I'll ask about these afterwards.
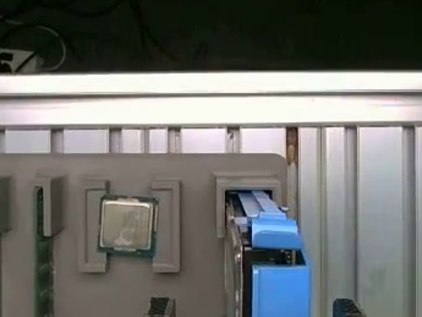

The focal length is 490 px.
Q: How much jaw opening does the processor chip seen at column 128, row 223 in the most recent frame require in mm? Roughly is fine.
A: It's about 36 millimeters across.
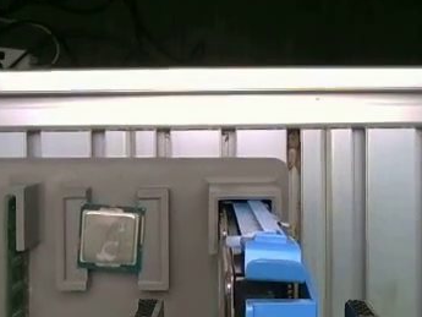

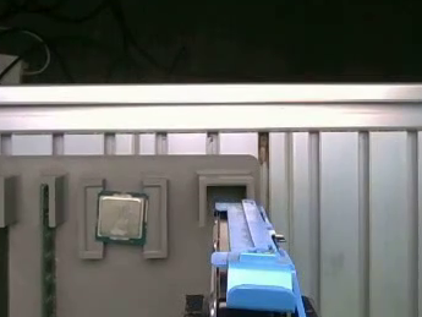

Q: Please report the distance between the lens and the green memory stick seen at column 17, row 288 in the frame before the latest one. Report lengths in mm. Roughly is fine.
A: About 270 millimeters.
